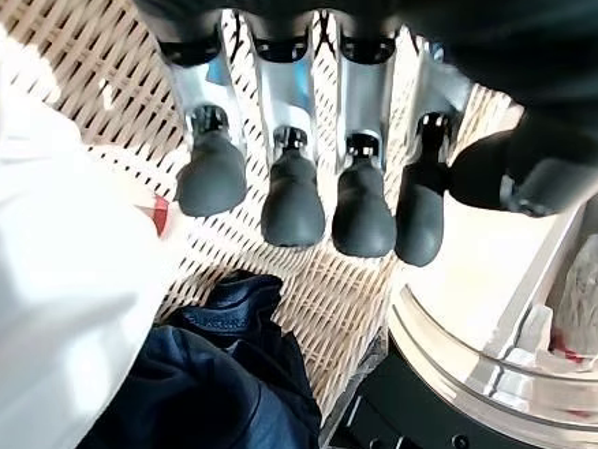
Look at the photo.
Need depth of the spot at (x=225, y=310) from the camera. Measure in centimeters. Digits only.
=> 24.8
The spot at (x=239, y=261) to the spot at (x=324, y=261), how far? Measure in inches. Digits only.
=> 2.8
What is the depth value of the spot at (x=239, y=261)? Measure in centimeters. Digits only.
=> 26.7
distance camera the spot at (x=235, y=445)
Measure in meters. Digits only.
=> 0.174
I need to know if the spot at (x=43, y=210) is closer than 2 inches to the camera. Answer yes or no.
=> No
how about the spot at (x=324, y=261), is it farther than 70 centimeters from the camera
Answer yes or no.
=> No
